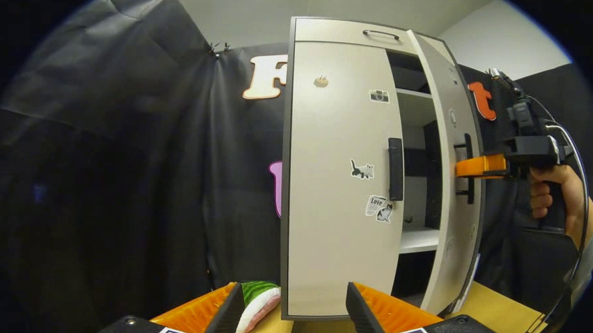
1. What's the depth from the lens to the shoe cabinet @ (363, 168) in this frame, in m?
Looks like 0.430 m.
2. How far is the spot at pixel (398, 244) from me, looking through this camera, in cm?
Approximately 41.0 cm.
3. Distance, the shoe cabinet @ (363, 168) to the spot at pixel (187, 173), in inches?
Around 25.7 in, point to point.
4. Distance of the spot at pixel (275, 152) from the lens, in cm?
The camera is 87.1 cm from the spot at pixel (275, 152).
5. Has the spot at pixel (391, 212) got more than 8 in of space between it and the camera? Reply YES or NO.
YES
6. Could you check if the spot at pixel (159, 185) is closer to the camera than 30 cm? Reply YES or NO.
NO
